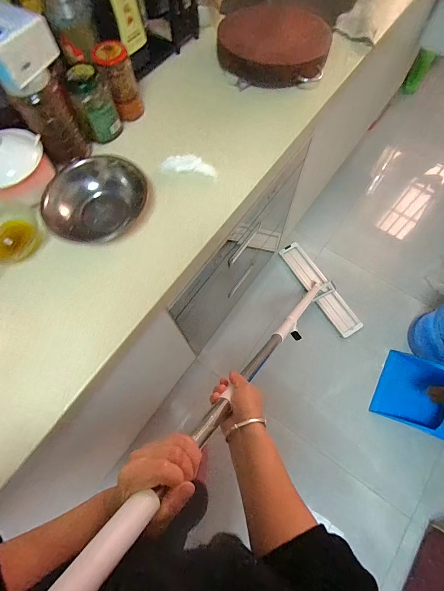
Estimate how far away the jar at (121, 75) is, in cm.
60.8
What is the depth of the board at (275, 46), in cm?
71.3
